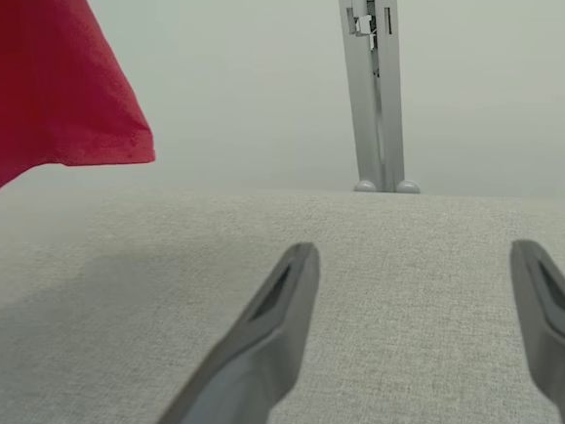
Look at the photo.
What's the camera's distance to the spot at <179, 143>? 902 mm
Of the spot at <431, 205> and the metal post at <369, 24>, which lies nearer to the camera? the spot at <431, 205>
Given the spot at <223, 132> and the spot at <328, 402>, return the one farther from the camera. the spot at <223, 132>
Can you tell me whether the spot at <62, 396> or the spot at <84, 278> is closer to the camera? the spot at <62, 396>
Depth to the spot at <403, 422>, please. 221 mm
